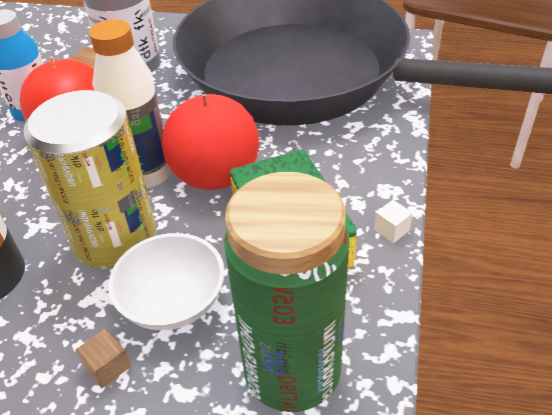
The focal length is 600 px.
more remote of the spot at column 51, row 215 and the spot at column 99, row 155: The spot at column 51, row 215.
measured depth of the bowl seen at column 167, row 281: 17.5 inches.
true distance the spot at column 241, row 235 to the bowl seen at column 167, row 281: 7.2 inches.
sensor-to-block seen at column 392, row 221 distance: 17.9 inches.
additional distance the spot at column 426, row 23 beyond the spot at column 241, row 235: 86.5 inches.
3D distance between the block seen at column 392, row 221 and the spot at column 99, row 155: 8.6 inches.
